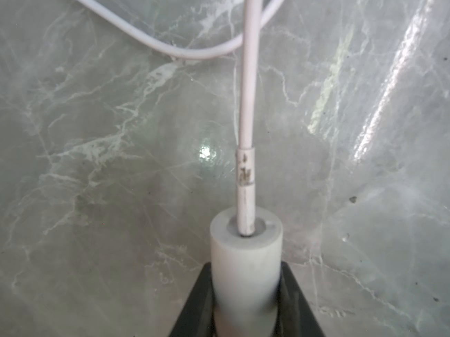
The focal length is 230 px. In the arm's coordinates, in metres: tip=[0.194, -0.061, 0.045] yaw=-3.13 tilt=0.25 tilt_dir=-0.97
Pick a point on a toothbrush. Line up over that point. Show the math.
Toothbrush: pixel (245, 247)
Spot straight below the gripper: (247, 274)
Offset right in the image ≈ 0.002 m
Offset up in the image ≈ 0.028 m
Image right, in the arm's axes = (cos(yaw), sin(yaw)) = (cos(-3.13), sin(-3.13)) = (-1.000, -0.012)
Image up, in the arm's axes = (-sin(yaw), cos(yaw)) = (0.012, -1.000)
Move = offset right × image right + offset up × image up = 0.002 × (-1.000, -0.012) + 0.028 × (0.012, -1.000) = (-0.002, -0.028) m
Goal = tip + move = (0.194, -0.061) + (-0.002, -0.028) = (0.192, -0.089) m
Distance to move = √((-0.002)² + (-0.028)²) = 0.028 m
Lined up to begin with (within 0.02 m)? 0.028 ≥ 0.02, so no
